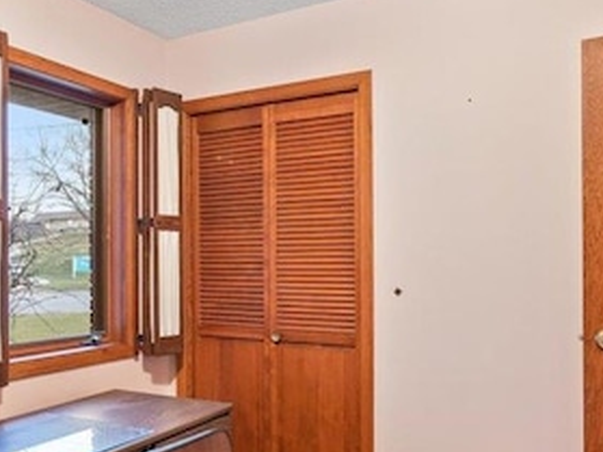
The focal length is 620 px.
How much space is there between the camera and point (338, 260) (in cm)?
287

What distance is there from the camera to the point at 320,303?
2901mm

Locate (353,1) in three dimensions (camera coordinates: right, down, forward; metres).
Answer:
(0.21, -0.98, 2.89)

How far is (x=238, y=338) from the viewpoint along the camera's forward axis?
121 inches

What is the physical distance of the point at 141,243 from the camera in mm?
2916

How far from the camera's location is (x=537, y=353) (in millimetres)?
2438

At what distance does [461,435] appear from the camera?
2544 mm

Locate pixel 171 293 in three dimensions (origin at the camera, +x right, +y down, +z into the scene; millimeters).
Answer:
(-644, 333, 2992)

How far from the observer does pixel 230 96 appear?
312cm

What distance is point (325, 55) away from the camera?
115 inches

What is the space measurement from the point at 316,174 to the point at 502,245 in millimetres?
883

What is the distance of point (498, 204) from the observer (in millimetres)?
2550

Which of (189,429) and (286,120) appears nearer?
(189,429)

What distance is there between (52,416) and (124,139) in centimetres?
134

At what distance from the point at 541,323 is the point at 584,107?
789 mm

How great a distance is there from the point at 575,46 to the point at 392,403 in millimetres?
1555

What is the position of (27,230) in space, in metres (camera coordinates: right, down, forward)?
(-1.15, 0.02, 2.51)

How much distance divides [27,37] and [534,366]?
2.35 m

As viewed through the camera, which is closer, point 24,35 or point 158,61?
point 24,35

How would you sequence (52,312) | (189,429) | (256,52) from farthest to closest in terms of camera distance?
(256,52) → (52,312) → (189,429)

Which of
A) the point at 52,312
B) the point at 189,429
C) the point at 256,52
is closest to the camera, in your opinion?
the point at 189,429

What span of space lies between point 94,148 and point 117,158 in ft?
0.41
